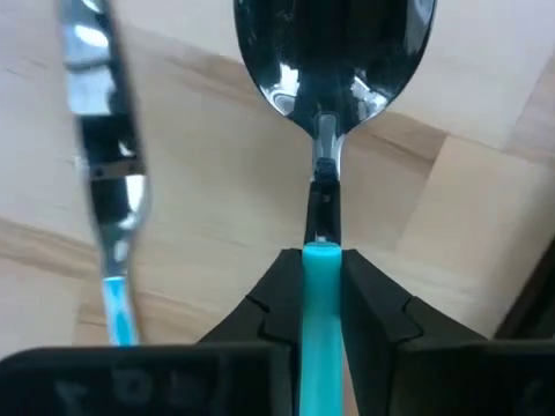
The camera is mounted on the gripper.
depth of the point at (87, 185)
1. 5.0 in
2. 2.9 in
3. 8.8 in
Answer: 1
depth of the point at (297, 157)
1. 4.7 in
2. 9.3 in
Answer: 1
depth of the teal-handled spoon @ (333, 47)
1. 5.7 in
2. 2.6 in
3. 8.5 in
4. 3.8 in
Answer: 4
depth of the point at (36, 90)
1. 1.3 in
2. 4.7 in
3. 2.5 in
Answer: 2
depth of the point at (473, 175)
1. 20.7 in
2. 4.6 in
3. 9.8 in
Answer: 2
